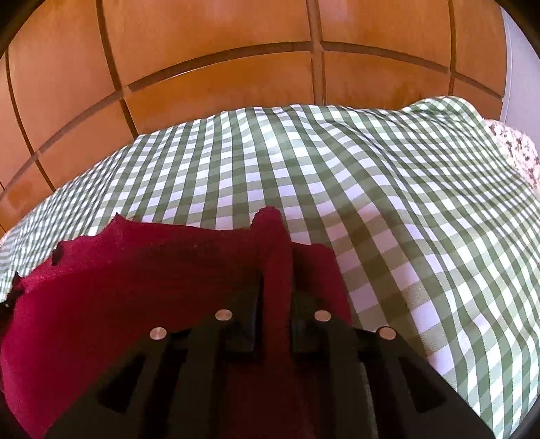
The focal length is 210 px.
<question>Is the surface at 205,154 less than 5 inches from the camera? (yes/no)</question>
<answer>No</answer>
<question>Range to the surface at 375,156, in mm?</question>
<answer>200 millimetres</answer>
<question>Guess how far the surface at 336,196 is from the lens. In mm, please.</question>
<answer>175 millimetres</answer>
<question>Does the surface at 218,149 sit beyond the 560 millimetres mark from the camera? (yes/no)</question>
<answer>No</answer>
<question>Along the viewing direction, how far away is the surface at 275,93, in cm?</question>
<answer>37.0 centimetres</answer>
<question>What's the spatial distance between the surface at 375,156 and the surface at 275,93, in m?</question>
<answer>0.269 metres</answer>
